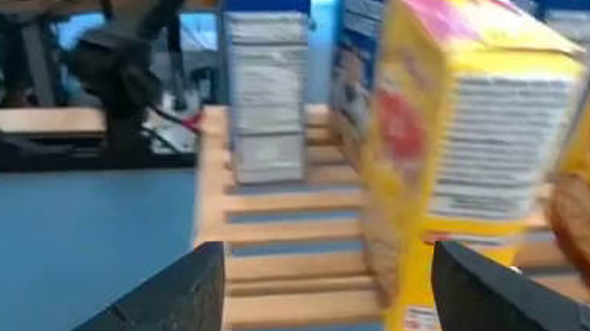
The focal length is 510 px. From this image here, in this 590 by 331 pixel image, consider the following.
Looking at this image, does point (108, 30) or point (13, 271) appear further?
point (108, 30)

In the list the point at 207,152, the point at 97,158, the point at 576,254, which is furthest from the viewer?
the point at 97,158

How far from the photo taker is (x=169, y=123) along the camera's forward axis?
2.245 feet

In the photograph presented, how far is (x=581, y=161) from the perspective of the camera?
0.252 metres

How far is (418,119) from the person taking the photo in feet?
0.568

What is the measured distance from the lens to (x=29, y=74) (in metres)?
1.873

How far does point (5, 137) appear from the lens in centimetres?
61.6

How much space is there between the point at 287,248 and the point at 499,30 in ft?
0.481

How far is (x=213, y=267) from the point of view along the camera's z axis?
91 mm

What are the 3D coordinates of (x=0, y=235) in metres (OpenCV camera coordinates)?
(-0.307, 0.074, 0.528)

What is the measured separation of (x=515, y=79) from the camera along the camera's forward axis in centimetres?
14.5

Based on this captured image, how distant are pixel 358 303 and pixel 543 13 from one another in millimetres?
174

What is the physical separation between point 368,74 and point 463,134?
5.33 inches

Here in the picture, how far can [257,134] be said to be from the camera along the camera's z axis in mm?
279

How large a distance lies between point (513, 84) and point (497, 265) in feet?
0.236

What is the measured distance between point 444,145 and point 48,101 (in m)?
1.734

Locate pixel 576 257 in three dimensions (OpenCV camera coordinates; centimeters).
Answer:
(13.8, 4.6, 25.2)

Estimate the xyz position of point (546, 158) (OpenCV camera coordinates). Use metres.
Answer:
(0.077, -0.002, 0.159)

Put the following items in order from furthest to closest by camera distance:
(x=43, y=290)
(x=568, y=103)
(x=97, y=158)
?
(x=97, y=158), (x=43, y=290), (x=568, y=103)

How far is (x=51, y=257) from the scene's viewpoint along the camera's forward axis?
19.83 inches

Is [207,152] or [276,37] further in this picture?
[207,152]

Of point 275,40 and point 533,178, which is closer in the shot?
point 533,178

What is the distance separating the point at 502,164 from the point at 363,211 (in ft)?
0.323
